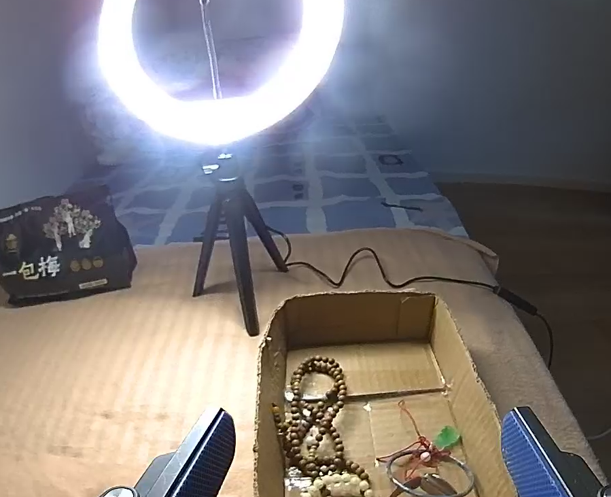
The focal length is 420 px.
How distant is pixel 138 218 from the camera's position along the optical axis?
802 mm

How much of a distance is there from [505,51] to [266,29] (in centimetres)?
152.4

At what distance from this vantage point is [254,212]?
507 mm

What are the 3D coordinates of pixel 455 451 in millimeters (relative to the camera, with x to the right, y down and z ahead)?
(123, 170, 305)

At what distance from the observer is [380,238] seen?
2.110ft

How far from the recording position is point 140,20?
368mm

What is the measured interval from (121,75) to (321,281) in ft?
1.182

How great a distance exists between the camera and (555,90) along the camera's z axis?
150.6 centimetres

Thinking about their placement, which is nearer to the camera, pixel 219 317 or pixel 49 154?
pixel 219 317

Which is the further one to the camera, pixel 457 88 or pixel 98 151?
pixel 457 88

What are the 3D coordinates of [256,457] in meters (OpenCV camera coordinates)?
(-0.037, 0.140, 0.257)

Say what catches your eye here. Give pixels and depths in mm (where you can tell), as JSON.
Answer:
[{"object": "dark brown bead necklace", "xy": [316, 420]}, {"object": "shallow cardboard box", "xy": [462, 349], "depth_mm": 336}, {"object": "green pendant", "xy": [448, 435], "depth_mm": 317}, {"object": "black printed bag", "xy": [58, 250], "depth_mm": 538}, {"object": "small tripod", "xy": [242, 260], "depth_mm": 471}]

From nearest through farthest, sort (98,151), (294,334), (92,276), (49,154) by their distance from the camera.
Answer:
(294,334) → (92,276) → (49,154) → (98,151)

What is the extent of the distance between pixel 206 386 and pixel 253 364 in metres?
0.055

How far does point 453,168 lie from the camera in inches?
68.99

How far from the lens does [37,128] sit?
92.9 cm

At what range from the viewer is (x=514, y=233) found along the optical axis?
4.378 feet

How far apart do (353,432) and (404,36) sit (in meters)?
1.579
